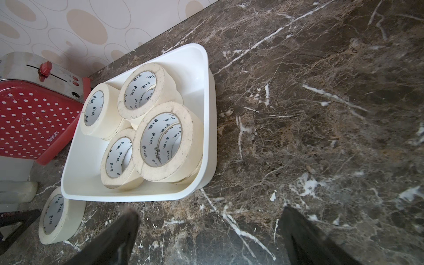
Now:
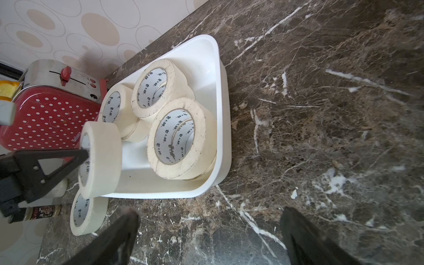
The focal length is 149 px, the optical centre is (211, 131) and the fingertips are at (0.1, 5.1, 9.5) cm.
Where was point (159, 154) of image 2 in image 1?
[145, 156]
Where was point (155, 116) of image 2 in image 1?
[142, 118]
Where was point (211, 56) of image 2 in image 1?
[200, 63]
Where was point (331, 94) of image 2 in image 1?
[306, 107]
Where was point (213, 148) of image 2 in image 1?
[199, 152]
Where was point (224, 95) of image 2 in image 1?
[212, 102]
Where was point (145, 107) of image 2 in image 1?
[132, 109]
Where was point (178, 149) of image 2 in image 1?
[164, 152]
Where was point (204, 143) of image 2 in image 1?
[191, 146]
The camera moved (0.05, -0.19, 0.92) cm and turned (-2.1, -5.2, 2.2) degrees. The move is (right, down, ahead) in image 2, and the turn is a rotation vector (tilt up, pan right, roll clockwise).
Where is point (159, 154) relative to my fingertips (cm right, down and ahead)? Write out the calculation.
Match in image 1: (145, 156)
Lens distortion: small
With the camera's turn undone = (145, 156) rotated by (2.1, 5.2, -2.2) degrees = (162, 152)
Disparity in x = 162 - 159 = 3 px, too small to triangulate
Depth ≈ 23.2 cm
Right of the camera ≈ -8.1 cm
Down from the camera ≈ 3.4 cm
From the fingertips = (right, down, depth) - fingertips = (-8.1, 3.4, 23.2) - (0.1, 5.1, 9.5) = (-8.2, -1.7, 13.7) cm
Would the fingertips close on that exact spot? no
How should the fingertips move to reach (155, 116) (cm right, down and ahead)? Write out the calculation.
Match in image 1: (142, 118)
Lens distortion: small
With the camera's turn undone = (142, 118) rotated by (2.1, 5.2, -2.2) degrees = (157, 115)
Disparity in x = 157 - 155 = 2 px, too small to triangulate
Depth ≈ 26.8 cm
Right of the camera = (x - centre x) * depth / focal length = (155 - 211) * 26.8 / 149 = -10.1 cm
Down from the camera = (y - centre y) * depth / focal length = (116 - 131) * 26.8 / 149 = -2.7 cm
From the fingertips = (right, down, depth) - fingertips = (-10.1, -2.7, 26.8) - (0.1, 5.1, 9.5) = (-10.2, -7.8, 17.3) cm
Would the fingertips close on that exact spot? no
